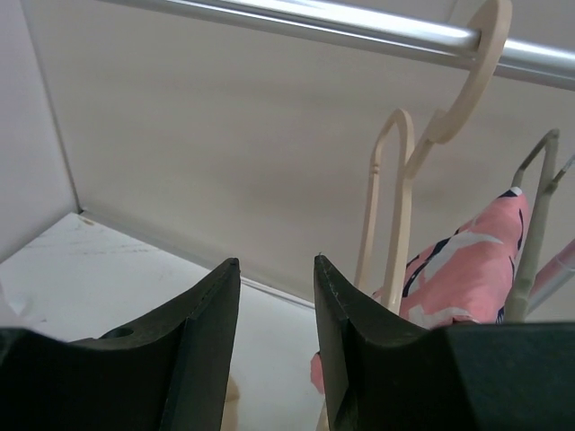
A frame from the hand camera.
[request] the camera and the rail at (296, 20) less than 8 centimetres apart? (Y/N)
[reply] N
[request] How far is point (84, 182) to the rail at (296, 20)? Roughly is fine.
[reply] 78 centimetres
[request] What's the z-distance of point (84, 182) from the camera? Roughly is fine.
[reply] 81 centimetres
